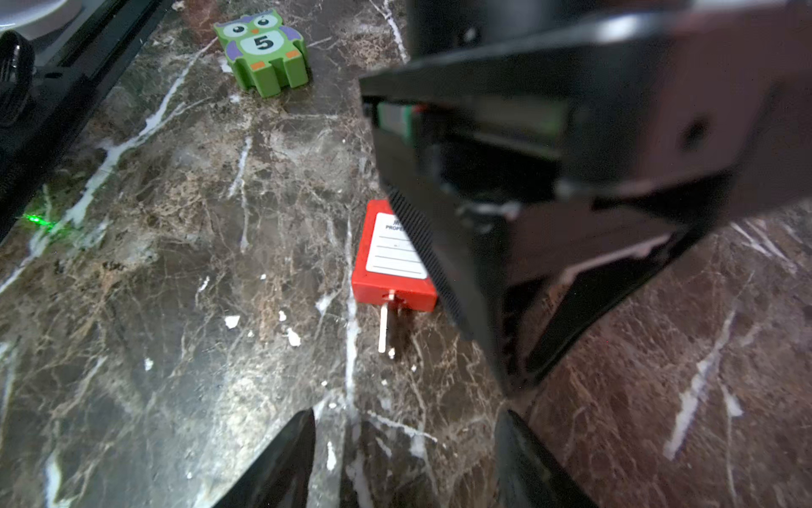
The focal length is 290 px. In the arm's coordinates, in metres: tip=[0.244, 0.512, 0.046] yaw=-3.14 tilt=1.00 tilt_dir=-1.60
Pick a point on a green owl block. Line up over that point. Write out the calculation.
Green owl block: pixel (266, 50)
Where the gripper would land: (396, 427)
Offset right in the image ≈ -0.094 m
Offset up in the image ≈ 0.217 m
Image right, in the arm's axes = (cos(yaw), sin(yaw)) = (cos(-3.14), sin(-3.14)) = (-1.000, -0.002)
Image up, in the arm's axes = (-sin(yaw), cos(yaw)) = (0.002, -1.000)
Move = offset right × image right + offset up × image up = -0.094 × (-1.000, -0.002) + 0.217 × (0.002, -1.000) = (0.094, -0.217) m
Target = tip + move = (0.244, 0.512) + (0.094, -0.217) = (0.338, 0.295) m
Length of the move = √(0.094² + (-0.217)²) = 0.236 m
Lined up to begin with (within 0.02 m)? 0.236 ≥ 0.02, so no
